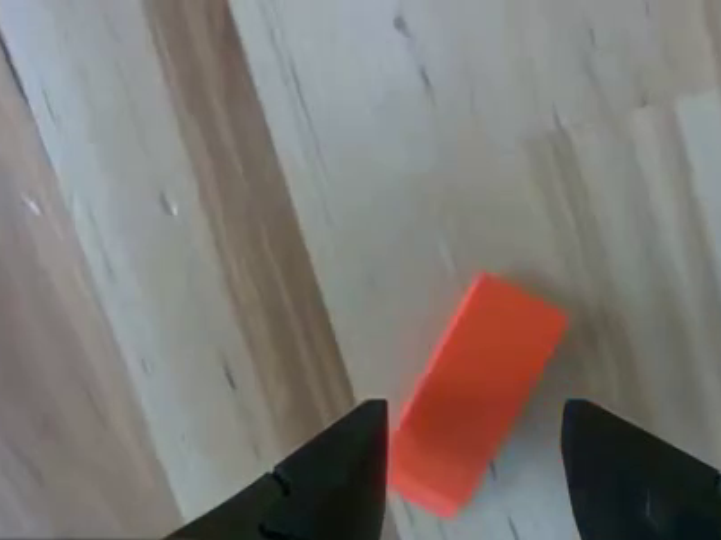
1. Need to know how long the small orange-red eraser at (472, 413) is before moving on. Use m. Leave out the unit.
0.050
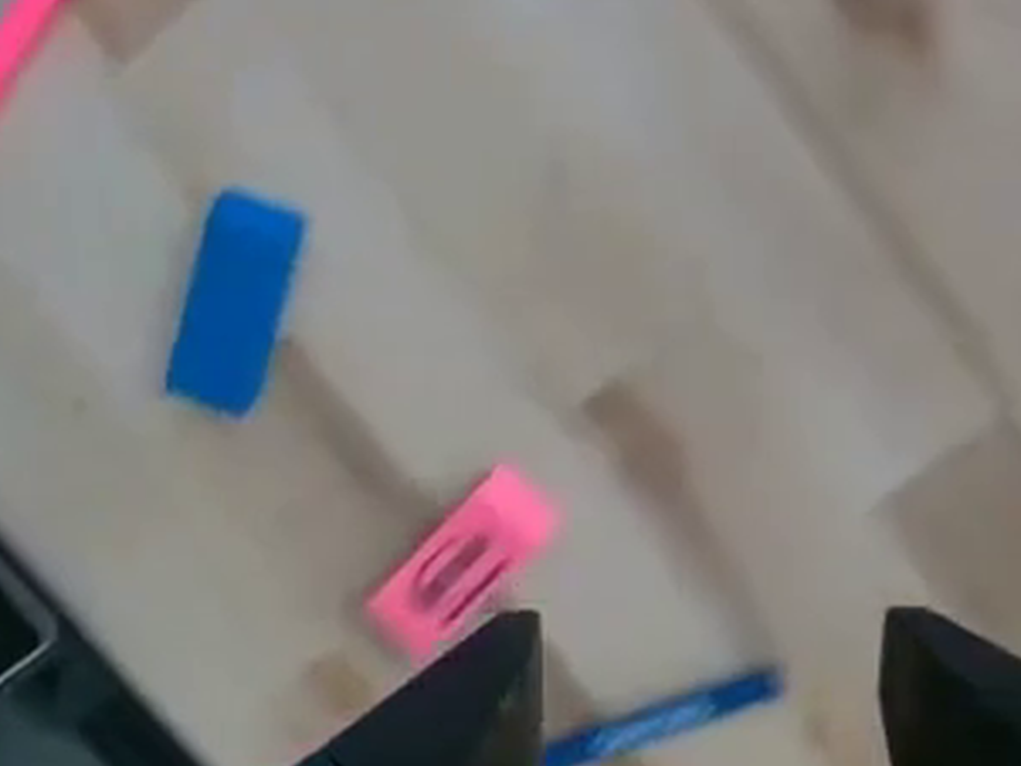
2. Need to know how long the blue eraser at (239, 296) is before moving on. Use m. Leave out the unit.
0.051
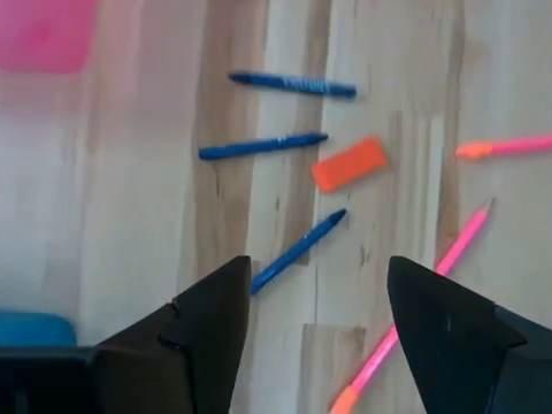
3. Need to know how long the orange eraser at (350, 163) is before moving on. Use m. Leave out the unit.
0.053
